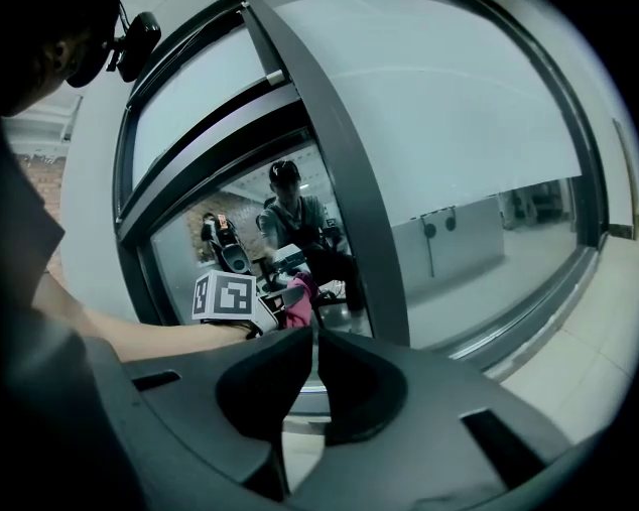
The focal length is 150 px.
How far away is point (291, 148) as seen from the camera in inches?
12.32

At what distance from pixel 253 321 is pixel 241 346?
140 millimetres

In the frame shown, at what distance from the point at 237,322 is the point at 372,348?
0.604 feet

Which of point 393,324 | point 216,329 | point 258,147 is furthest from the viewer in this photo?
point 258,147

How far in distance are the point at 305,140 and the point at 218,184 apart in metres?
0.283

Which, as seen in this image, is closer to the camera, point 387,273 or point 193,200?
point 387,273

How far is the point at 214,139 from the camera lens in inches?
9.47

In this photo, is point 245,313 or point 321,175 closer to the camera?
point 245,313

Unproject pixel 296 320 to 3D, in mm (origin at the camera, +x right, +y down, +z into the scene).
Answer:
(-44, 127, 285)

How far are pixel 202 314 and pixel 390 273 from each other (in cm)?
27.3

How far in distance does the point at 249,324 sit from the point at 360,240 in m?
0.198

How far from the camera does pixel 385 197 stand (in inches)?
11.95

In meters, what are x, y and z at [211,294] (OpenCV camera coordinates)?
(-0.138, 0.051, 0.166)

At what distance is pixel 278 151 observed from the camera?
0.319 m

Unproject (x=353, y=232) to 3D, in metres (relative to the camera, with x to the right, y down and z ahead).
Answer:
(0.049, -0.034, 0.217)

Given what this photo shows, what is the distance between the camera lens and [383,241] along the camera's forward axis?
21.1cm

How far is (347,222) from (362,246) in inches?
1.64

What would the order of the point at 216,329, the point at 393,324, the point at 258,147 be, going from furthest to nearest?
the point at 258,147 > the point at 393,324 > the point at 216,329

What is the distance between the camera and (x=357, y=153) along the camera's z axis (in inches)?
8.01

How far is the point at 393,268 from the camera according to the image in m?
0.214

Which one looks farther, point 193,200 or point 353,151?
point 193,200

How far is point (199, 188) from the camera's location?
0.354 m

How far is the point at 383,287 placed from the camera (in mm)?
221
